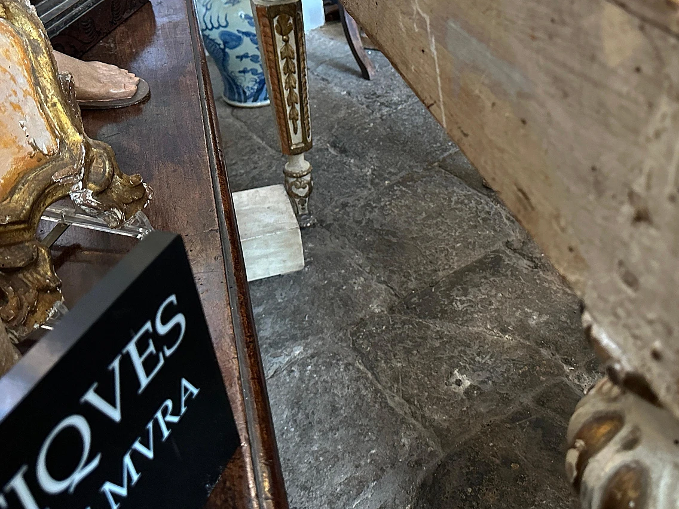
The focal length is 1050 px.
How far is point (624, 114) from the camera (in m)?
0.847
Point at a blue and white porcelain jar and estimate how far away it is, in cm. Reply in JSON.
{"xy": [232, 22], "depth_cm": 232.3}
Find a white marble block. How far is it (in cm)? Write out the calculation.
Position in the image: (268, 232)
Endpoints: (258, 187), (278, 274)
Apparent span = √((278 − 258)² + (274 − 187)²) = 89 px
Physical span ≈ 15.6 cm
Distance = focal length × physical span ÷ apparent span = 1050 × 15.6 ÷ 89 = 184.0 cm
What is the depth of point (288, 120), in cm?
195.4
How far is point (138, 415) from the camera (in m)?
0.988
